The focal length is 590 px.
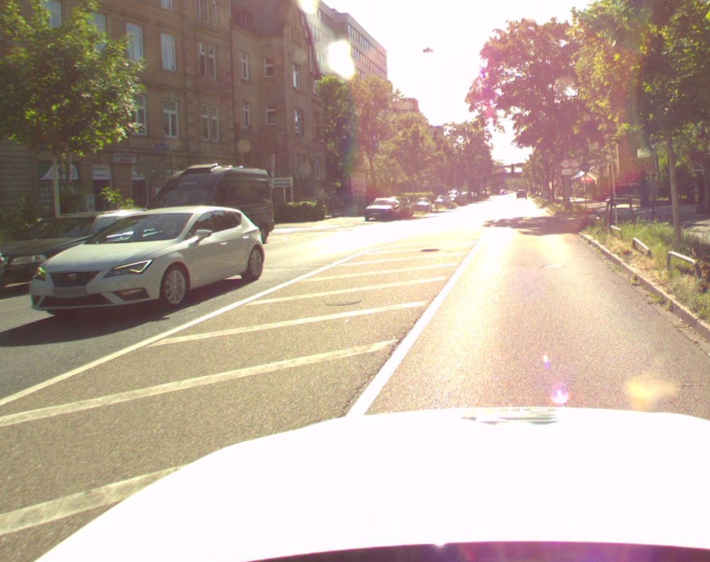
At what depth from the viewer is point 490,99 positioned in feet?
112

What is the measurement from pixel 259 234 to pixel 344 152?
181 ft

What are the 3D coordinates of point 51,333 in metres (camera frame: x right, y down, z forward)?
(-3.27, 0.51, 7.92)

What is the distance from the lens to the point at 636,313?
6586mm

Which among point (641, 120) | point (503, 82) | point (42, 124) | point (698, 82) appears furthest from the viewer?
point (503, 82)

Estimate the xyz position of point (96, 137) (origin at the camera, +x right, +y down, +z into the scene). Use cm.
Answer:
(-702, -412, 1853)

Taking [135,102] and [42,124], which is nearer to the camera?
[42,124]

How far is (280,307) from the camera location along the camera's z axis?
839 cm

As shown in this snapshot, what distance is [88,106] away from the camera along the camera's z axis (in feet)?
55.8

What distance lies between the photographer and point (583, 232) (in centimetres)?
1662

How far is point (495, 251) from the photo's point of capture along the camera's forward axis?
13.5 m

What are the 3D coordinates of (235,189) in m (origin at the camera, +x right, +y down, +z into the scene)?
(-3.74, -3.07, 20.86)

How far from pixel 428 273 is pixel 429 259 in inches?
83.0

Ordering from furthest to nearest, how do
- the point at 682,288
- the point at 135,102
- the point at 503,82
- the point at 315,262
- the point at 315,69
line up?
the point at 315,69 → the point at 503,82 → the point at 135,102 → the point at 315,262 → the point at 682,288

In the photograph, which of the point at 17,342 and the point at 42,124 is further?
the point at 42,124

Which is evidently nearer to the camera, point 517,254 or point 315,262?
point 517,254

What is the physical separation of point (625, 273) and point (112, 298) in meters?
8.11

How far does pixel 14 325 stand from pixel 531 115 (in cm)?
2793

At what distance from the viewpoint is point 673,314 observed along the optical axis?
627 centimetres

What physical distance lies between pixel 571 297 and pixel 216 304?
4791mm

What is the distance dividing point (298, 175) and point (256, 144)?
474 centimetres

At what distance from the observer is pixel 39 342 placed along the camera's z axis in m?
7.50

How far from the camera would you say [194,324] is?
761 centimetres
